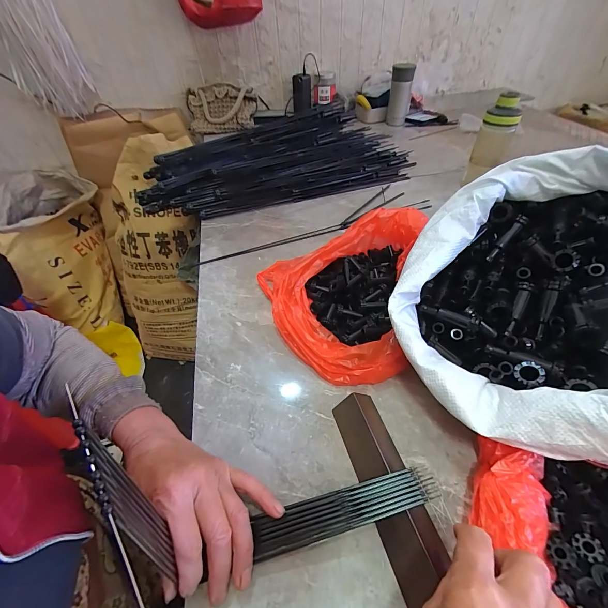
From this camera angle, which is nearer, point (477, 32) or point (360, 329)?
point (360, 329)

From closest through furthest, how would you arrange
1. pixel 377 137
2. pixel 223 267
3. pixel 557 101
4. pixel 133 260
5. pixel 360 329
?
pixel 360 329 → pixel 223 267 → pixel 377 137 → pixel 133 260 → pixel 557 101

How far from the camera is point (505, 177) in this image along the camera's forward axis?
1.175 feet

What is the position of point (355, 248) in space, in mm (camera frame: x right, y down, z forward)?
(84, -91, 496)

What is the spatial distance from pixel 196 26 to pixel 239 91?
0.861ft

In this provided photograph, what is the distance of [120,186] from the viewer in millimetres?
994

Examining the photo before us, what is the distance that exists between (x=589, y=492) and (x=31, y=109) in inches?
72.47

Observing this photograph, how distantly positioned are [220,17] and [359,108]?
583 millimetres

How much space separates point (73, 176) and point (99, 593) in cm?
157.2

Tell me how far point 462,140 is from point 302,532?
1201 mm

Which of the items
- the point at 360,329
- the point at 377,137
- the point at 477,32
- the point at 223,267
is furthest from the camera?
the point at 477,32

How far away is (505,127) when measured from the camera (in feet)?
2.128

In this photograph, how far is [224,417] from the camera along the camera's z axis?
1.165 feet

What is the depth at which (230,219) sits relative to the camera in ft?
2.290

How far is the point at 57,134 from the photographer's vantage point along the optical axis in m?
1.236

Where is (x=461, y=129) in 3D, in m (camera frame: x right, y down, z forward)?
(0.548, -0.606, 1.051)

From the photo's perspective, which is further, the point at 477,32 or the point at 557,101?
the point at 557,101

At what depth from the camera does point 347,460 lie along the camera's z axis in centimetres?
32.0

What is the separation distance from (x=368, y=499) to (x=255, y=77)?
1.552m

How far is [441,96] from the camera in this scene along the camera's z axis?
1.348 m

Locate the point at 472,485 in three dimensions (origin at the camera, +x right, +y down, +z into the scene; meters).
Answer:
(0.164, 0.176, 0.294)

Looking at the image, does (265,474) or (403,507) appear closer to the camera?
(403,507)

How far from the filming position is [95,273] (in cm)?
134.9
